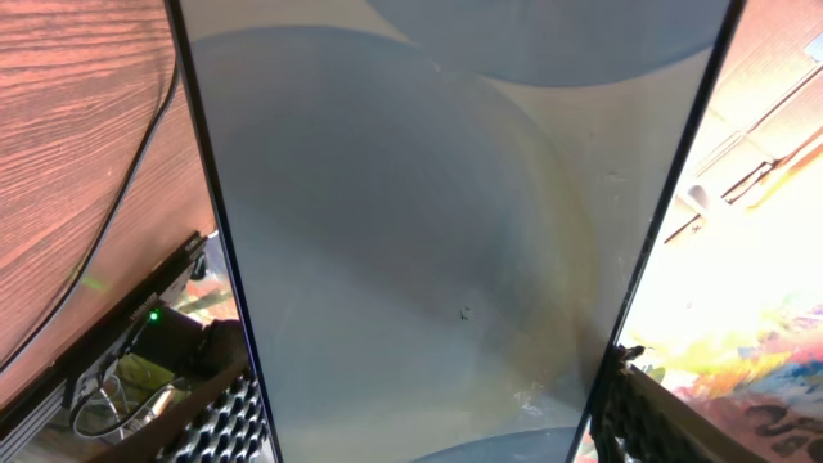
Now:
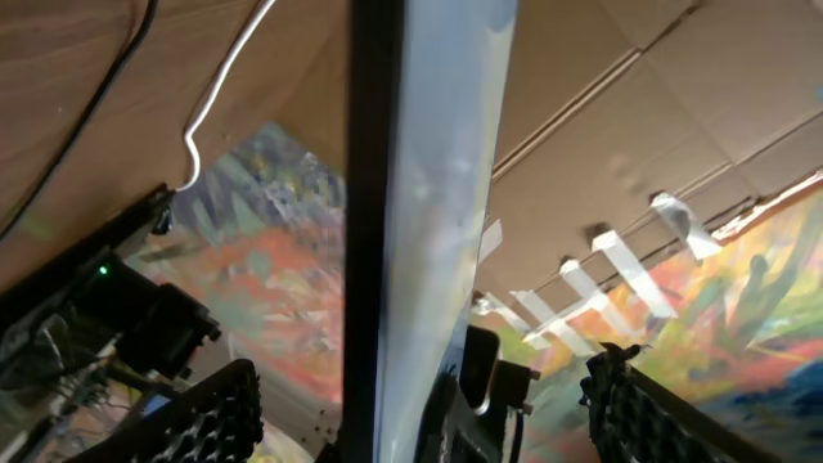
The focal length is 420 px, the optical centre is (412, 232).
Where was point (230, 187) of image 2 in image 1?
hidden
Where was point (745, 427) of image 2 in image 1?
[809, 399]
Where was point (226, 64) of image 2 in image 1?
hidden
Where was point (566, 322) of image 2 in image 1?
hidden
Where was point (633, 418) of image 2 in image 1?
on the gripper
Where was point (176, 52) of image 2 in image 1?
hidden
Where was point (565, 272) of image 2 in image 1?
hidden
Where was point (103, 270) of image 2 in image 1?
[153, 316]
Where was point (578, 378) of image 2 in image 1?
hidden
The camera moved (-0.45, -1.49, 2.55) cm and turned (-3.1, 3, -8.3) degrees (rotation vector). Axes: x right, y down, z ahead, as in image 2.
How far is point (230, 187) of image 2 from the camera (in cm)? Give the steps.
Match in image 1: hidden, so can't triangulate
Depth ≈ 105.6 cm
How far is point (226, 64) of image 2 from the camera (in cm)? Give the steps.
Match in image 1: hidden, so can't triangulate
Depth ≈ 43.2 cm
